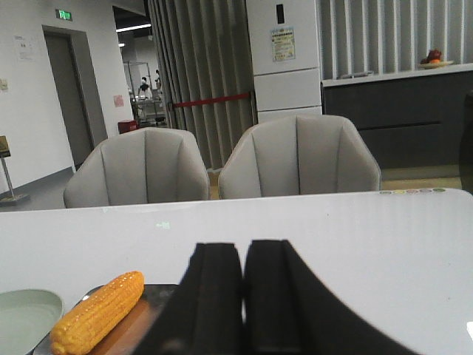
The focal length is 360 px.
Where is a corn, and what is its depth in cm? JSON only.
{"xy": [83, 327], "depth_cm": 36.9}
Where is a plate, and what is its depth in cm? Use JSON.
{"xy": [30, 312], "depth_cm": 51.9}
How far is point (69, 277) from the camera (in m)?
0.630
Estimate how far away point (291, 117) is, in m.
1.241
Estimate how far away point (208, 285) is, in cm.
8.7
